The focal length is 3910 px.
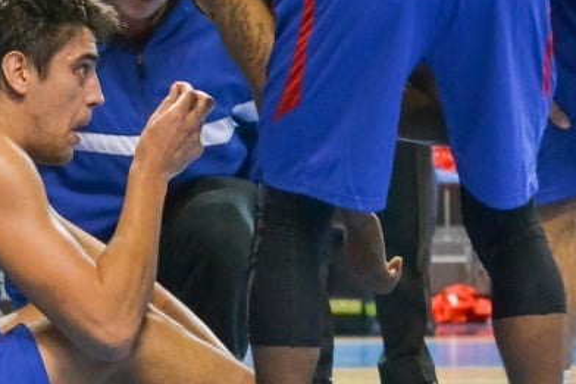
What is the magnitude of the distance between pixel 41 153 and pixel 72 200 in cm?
131

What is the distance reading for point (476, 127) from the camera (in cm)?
592

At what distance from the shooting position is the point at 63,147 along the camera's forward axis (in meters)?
6.20

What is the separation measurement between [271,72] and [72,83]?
0.33 m

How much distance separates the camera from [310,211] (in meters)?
5.95

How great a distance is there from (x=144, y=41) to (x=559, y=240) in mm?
892

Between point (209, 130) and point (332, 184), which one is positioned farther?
point (209, 130)

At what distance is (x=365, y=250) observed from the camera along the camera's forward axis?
21.3ft

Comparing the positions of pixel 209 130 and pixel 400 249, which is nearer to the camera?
pixel 209 130

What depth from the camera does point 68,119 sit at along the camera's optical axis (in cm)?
616

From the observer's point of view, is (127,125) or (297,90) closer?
(297,90)

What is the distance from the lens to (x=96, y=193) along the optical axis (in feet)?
24.7

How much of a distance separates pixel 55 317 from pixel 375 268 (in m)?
0.87

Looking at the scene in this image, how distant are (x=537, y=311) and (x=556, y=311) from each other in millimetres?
42

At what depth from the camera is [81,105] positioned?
20.3 ft

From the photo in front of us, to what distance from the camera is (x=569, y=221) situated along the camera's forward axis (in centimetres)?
761

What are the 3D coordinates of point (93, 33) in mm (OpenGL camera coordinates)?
(-310, 252, -6208)

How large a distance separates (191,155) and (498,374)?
594 cm

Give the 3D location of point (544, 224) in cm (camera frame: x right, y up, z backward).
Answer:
(50, -6, -762)

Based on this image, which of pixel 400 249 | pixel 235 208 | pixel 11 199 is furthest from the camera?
pixel 400 249

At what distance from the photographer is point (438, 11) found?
5883mm

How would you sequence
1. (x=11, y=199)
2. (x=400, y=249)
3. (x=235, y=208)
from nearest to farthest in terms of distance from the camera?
(x=11, y=199) → (x=235, y=208) → (x=400, y=249)

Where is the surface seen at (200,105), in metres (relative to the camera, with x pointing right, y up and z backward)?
(-0.14, 0.14, -6.10)
